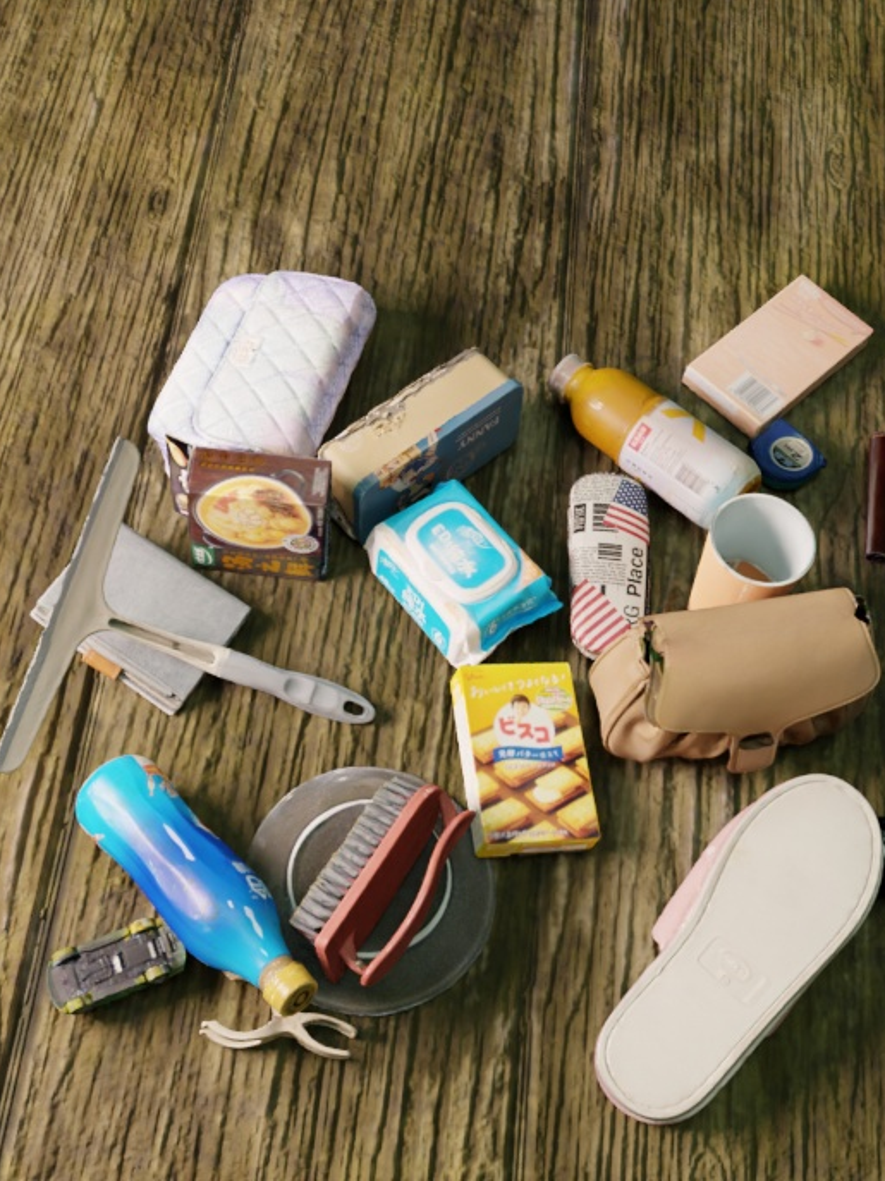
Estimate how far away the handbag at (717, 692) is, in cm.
112.9
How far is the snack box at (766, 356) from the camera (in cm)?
136.1
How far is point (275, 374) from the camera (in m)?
1.218
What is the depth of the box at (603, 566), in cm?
123.5
